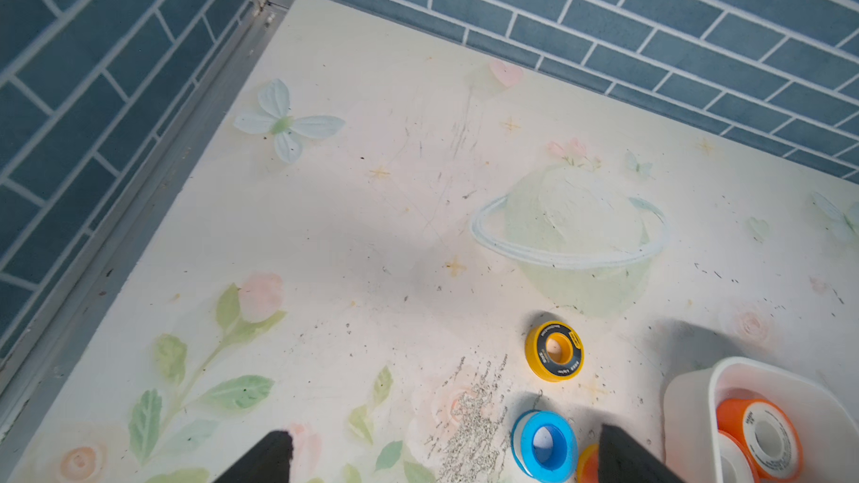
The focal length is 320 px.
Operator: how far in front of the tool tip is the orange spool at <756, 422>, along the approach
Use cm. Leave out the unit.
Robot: 15.2
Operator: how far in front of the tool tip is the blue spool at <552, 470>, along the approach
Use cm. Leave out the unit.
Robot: 10.5
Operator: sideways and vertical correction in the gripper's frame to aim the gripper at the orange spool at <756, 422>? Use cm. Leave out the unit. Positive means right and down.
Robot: (31.9, 20.0)
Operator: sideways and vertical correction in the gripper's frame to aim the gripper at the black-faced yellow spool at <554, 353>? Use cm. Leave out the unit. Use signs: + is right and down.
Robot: (11.7, 14.8)
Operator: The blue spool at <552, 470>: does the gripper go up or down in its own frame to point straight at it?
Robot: down
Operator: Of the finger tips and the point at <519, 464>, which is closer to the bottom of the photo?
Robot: the point at <519, 464>
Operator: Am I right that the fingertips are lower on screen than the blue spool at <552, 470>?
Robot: no
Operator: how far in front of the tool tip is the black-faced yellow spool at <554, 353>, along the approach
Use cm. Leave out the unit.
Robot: 18.7
